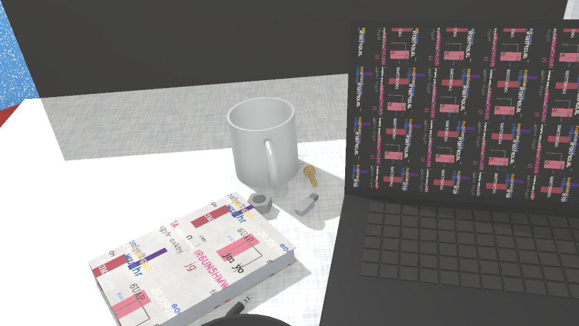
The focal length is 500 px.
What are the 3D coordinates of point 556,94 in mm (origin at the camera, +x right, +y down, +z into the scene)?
(275, -71, 518)

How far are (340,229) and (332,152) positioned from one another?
6.57 inches

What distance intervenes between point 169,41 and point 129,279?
0.542 metres

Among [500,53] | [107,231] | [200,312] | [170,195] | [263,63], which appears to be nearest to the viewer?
[200,312]

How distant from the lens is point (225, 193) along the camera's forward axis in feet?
2.077

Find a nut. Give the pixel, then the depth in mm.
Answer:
(260, 202), 611 mm

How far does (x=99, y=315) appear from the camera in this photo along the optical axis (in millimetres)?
491

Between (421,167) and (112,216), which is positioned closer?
(421,167)

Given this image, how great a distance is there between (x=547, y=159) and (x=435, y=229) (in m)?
0.141

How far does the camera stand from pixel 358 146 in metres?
0.578

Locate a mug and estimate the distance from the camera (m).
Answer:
[263,141], 0.592 m

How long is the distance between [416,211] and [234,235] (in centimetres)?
20.3

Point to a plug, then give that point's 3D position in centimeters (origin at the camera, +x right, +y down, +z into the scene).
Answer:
(238, 306), at (-4.8, 13.6, 47.6)

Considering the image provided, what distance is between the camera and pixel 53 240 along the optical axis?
1.918 feet

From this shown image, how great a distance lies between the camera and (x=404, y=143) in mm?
565

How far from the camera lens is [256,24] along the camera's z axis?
90.5 centimetres

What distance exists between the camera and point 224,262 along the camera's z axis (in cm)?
50.8

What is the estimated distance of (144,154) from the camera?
722 mm

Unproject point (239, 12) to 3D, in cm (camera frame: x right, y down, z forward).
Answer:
(-8.9, -26.7, 89.2)

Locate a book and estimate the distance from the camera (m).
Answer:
(192, 264), 0.509 m

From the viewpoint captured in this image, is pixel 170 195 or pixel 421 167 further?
pixel 170 195
